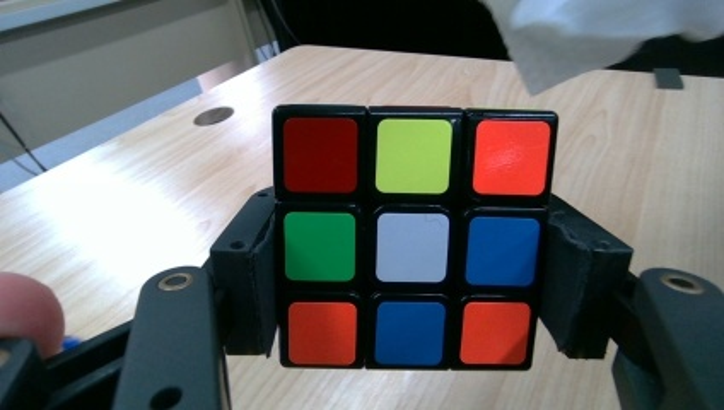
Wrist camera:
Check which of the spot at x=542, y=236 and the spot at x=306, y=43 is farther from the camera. spot at x=306, y=43
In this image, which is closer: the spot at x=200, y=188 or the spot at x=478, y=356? spot at x=478, y=356
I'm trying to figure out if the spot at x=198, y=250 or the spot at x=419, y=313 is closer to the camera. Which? spot at x=419, y=313
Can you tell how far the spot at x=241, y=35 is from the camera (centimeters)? 174.6
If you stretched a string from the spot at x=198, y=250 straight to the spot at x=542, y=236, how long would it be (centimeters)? 24.3
